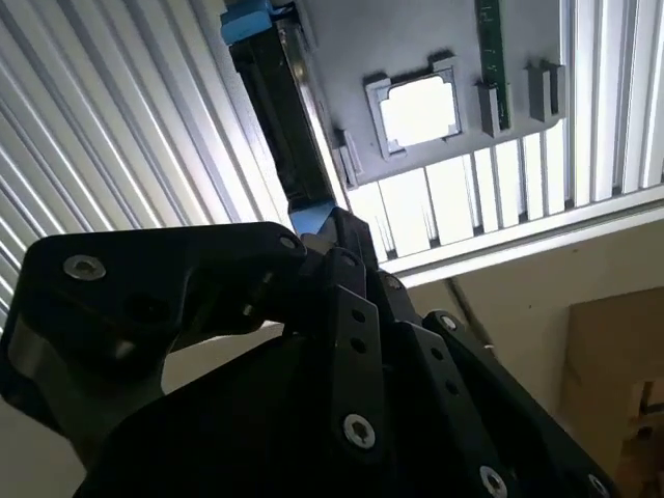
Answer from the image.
depth order the surface at column 276, row 133 vs the surface at column 452, row 193 - farther: the surface at column 452, row 193
depth order the surface at column 121, row 411 vs the surface at column 102, row 147 - farther: the surface at column 102, row 147
depth order the surface at column 261, row 281 vs the surface at column 343, row 431 - farther: the surface at column 261, row 281
the surface at column 379, row 414 z-depth: 2.7 inches
the surface at column 452, row 193 / the surface at column 343, row 431 distance: 11.9 inches
